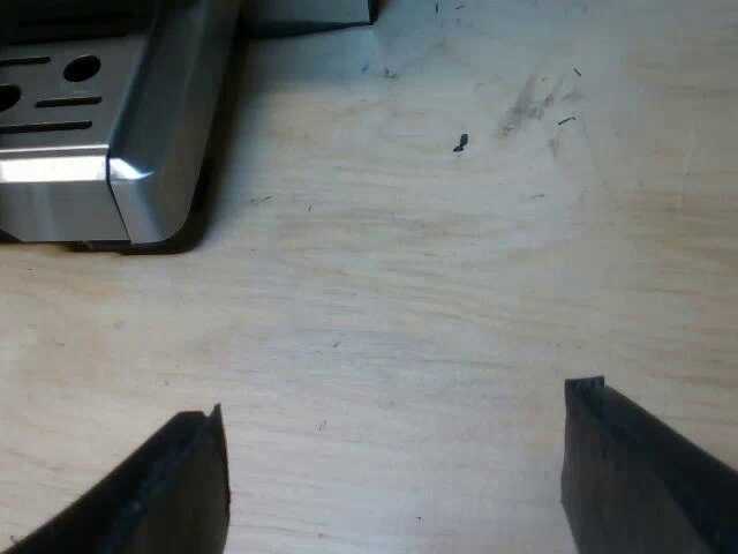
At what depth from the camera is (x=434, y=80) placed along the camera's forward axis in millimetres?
403

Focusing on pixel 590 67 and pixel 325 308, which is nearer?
pixel 325 308

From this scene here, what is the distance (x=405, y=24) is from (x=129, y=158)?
0.648ft

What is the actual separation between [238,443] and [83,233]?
0.435ft

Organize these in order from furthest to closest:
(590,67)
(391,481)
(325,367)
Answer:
1. (590,67)
2. (325,367)
3. (391,481)

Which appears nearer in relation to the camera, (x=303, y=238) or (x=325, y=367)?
(x=325, y=367)

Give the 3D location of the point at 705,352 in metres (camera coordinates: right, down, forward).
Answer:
(0.136, 0.026, 0.297)

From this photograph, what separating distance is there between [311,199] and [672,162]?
7.16 inches

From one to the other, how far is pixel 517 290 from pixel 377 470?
0.104 m

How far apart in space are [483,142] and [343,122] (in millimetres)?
80

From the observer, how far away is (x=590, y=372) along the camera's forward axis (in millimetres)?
298

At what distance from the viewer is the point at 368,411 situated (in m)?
0.301

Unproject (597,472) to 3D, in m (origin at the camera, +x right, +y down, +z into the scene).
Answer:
(0.031, 0.026, 0.102)

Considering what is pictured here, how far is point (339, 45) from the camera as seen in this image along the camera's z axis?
1.405ft

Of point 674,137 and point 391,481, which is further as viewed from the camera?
point 674,137

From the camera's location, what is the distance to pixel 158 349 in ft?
1.082

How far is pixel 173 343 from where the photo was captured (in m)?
0.331

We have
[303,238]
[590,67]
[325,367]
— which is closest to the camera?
[325,367]

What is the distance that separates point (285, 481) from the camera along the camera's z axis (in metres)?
0.289

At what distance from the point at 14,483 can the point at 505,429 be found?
0.687ft

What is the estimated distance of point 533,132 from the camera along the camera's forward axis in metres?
0.374

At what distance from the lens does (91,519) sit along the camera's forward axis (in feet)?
0.254

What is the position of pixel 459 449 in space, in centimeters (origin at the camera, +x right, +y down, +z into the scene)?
(3.3, 6.5, 28.8)
